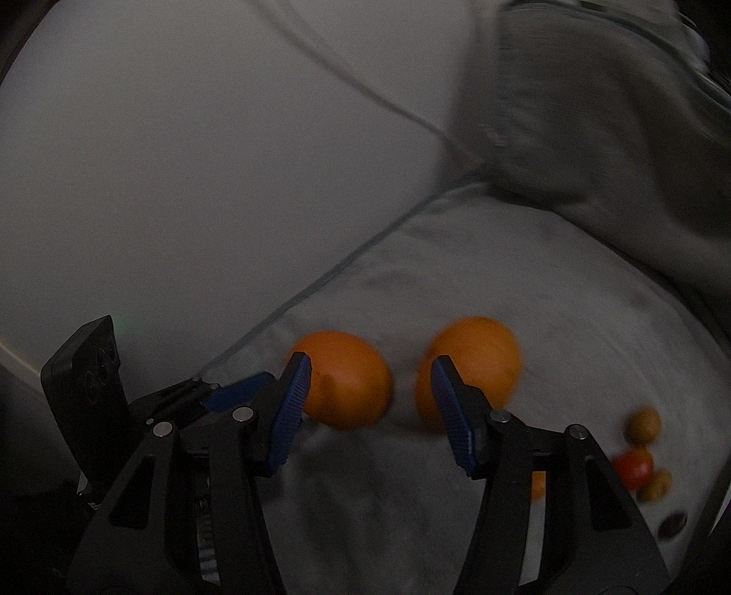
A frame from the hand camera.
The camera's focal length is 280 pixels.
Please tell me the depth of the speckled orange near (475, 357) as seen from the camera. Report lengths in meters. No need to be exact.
about 0.13 m
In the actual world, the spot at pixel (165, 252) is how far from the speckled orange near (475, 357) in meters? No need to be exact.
about 0.24 m
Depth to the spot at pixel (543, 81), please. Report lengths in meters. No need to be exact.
about 0.15 m
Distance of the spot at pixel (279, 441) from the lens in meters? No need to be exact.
about 0.08 m
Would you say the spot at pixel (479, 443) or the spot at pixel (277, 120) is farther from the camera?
the spot at pixel (277, 120)
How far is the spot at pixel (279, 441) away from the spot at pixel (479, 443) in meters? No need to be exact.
about 0.06 m
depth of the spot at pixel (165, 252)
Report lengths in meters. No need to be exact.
about 0.19 m
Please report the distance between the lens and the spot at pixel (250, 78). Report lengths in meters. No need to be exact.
about 0.14 m
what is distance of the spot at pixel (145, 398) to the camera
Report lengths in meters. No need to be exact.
about 0.17 m
